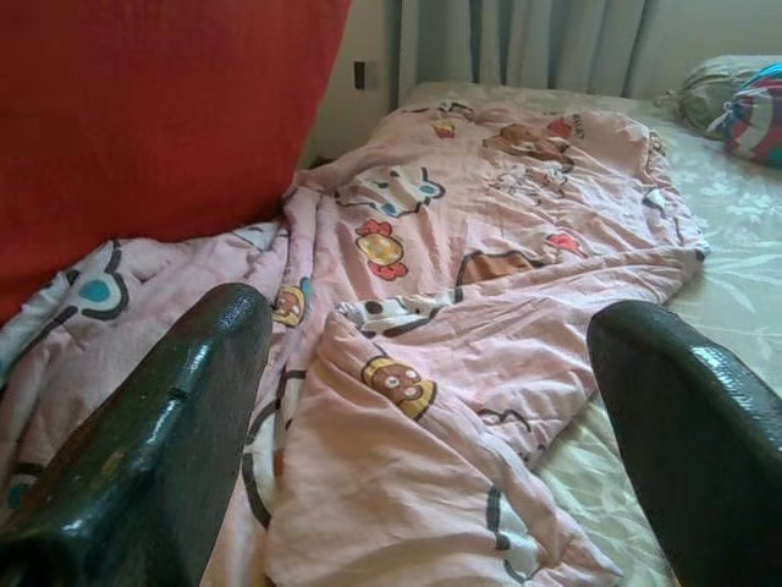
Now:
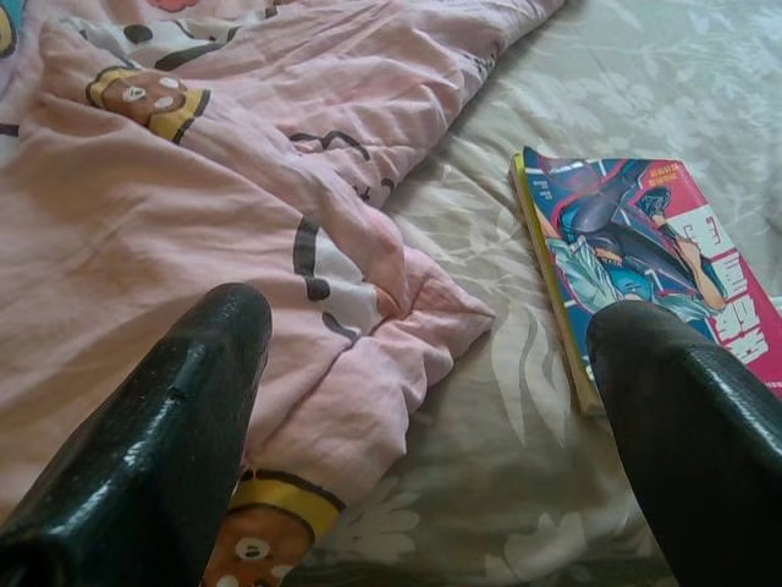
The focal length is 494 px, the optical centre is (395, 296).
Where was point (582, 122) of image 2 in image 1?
hidden
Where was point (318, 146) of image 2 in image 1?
[497, 420]
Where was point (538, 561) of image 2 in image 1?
out of view
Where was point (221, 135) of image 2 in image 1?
[445, 420]
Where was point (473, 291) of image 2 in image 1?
[604, 548]
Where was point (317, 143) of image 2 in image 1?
[496, 418]
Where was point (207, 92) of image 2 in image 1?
[435, 385]
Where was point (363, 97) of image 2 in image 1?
[525, 374]
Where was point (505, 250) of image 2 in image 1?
[630, 513]
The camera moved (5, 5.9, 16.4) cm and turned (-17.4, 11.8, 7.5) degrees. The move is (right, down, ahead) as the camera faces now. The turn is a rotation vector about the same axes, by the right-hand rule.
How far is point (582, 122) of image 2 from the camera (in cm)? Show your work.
Same point in image 1: hidden, so can't triangulate
Estimated depth ≈ 44.6 cm
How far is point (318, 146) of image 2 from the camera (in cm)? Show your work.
Same point in image 1: (497, 420)
Lens distortion: small
Without the rotation = (497, 420) rotated by (17.4, -11.8, -7.5) degrees = (397, 259)
Disparity in y = 259 - 146 = 113 px
Pixels from centre = 259 - 296 = -37 px
Depth = (focal length · move down - pixels from centre · move ahead) / disparity = (494 · 5.9 - (-37) · 16.4) / 113 = (2914.6 - (-606.8)) / 113 = 3521.4 / 113 = 31.2 cm
